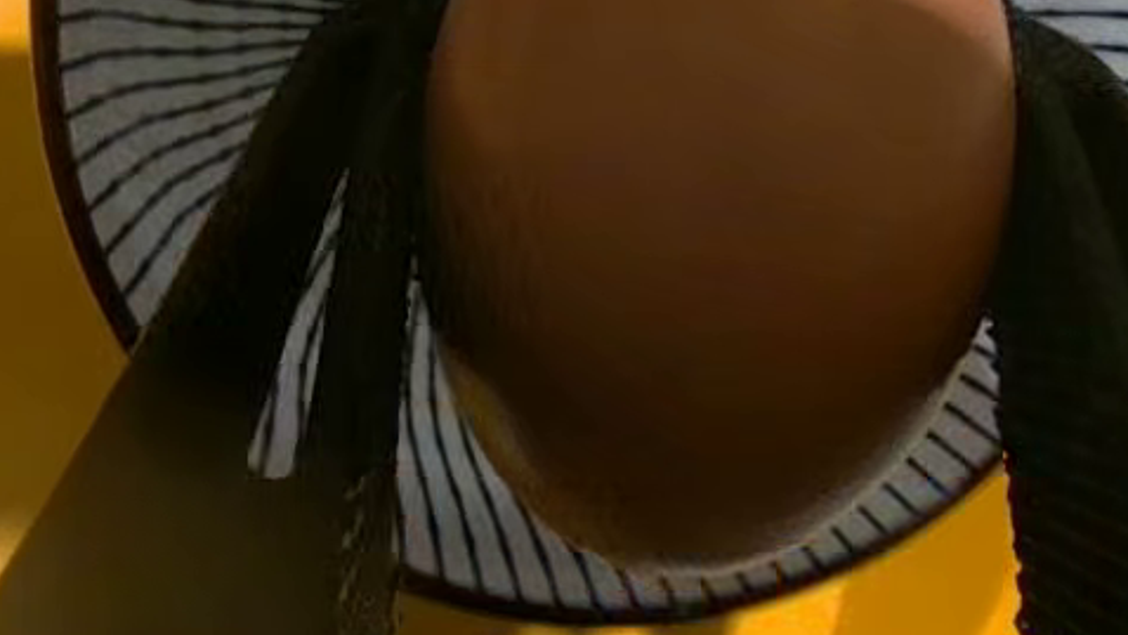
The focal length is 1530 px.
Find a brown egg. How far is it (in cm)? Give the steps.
Position in the image: (723, 50)
Edges: (428, 159), (1011, 159)
Size in pixels = 1011 - 428 = 583 px
Real size ≈ 4.2 cm
Depth = focal length × real size / size in pixels = 1530 × 4.2 / 583 = 11.0 cm
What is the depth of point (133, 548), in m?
0.078
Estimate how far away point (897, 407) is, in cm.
11.0
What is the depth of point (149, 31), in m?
0.138
